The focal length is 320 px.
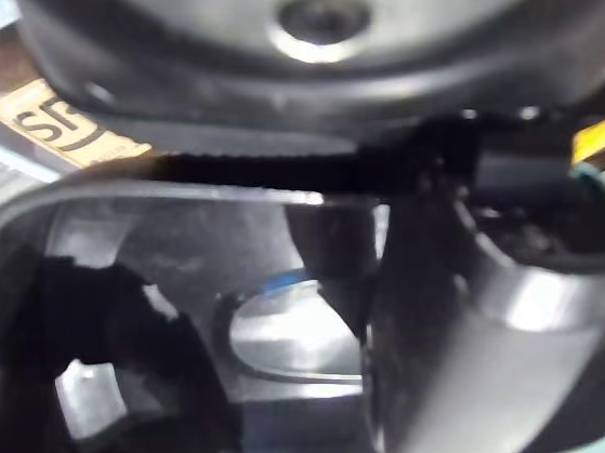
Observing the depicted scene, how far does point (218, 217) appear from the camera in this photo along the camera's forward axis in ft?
0.287

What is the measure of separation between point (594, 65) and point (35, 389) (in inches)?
5.34

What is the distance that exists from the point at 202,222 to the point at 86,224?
0.028m

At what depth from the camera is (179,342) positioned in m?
0.106

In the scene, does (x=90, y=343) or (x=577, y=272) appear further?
(x=90, y=343)

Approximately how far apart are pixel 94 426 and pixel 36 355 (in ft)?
0.101

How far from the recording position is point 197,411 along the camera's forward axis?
11.4 cm

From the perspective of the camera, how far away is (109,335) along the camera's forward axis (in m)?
0.102

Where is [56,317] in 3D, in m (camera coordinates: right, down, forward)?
(-0.070, 0.026, 0.094)

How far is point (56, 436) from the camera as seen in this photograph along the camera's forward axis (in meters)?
0.091

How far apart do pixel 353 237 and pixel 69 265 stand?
0.078 meters

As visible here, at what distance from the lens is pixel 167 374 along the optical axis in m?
0.109

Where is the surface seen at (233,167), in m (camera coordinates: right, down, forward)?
(-0.014, -0.012, 0.068)

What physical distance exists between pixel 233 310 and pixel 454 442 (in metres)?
0.069

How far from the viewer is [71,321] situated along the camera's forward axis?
0.316 ft

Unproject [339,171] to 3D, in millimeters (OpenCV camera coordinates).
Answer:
(8, -12, 70)

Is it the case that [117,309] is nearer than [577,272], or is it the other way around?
[577,272]

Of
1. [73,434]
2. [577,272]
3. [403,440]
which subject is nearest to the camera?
[577,272]

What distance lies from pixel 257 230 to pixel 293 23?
56 millimetres

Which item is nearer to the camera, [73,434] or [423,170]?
[423,170]

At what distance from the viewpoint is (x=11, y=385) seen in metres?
0.077

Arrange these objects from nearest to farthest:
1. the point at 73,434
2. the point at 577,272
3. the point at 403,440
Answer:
the point at 577,272 < the point at 403,440 < the point at 73,434

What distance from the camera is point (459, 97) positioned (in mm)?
45
